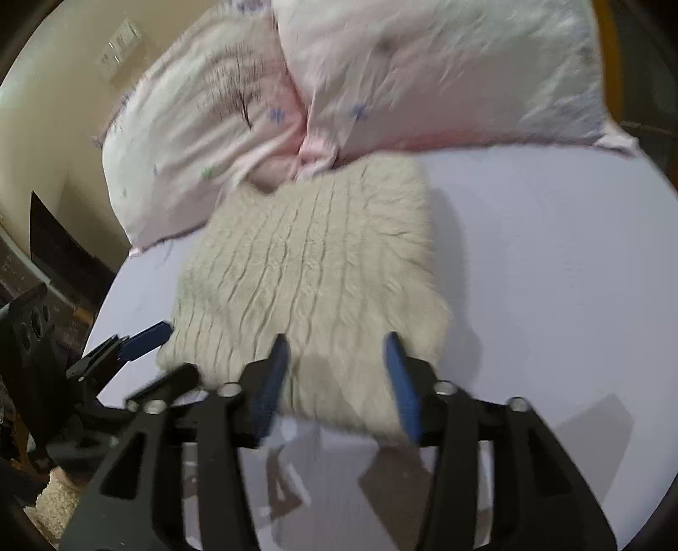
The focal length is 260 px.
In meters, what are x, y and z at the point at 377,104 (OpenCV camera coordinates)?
(0.039, -0.185, 0.227)

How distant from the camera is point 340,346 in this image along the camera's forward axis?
0.114 m

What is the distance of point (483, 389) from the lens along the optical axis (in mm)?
113

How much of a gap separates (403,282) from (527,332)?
8.3 centimetres

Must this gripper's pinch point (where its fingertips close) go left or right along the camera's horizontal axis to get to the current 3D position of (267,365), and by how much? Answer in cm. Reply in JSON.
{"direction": "left", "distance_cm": 2.8}

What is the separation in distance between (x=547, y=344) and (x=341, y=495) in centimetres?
14.3

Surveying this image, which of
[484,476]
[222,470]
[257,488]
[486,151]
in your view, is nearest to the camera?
[222,470]

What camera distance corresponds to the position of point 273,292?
5.67 inches

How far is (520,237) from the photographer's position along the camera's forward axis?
156 mm

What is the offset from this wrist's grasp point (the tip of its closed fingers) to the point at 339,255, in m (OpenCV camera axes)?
(-0.002, -0.050, 0.015)

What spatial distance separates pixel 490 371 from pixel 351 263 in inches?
3.83

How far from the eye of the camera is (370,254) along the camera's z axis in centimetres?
13.6

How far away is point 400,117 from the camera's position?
234 mm

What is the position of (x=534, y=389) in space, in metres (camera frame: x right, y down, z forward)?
(0.103, 0.058, 0.100)

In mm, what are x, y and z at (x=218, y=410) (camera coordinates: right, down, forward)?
(-36, 39, 63)

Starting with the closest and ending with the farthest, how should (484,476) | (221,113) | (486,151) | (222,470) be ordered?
(222,470) < (484,476) < (486,151) < (221,113)

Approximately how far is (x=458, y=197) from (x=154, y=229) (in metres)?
0.513

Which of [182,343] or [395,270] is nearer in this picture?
[395,270]

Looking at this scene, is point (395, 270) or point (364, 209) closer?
point (395, 270)

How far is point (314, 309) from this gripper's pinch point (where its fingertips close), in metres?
0.026

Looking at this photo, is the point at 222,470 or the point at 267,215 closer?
the point at 222,470

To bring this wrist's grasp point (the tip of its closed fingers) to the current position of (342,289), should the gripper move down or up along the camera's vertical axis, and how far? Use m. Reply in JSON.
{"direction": "up", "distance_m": 0.031}

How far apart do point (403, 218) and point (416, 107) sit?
0.564ft

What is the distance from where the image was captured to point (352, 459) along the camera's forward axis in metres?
0.118

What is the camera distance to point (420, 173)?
0.168 m

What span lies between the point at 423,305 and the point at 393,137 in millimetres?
229

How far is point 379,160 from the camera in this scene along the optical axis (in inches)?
7.50
